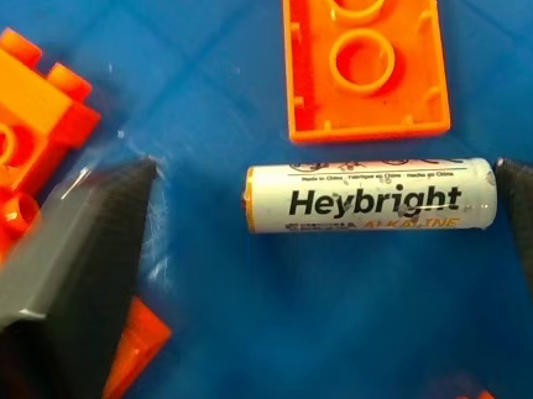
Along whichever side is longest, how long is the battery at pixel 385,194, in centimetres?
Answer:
It's about 4.8 cm long.
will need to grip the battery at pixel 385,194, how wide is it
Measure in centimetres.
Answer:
About 1.3 cm, judging by the image.
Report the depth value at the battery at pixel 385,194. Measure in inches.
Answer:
3.6 in, roughly.
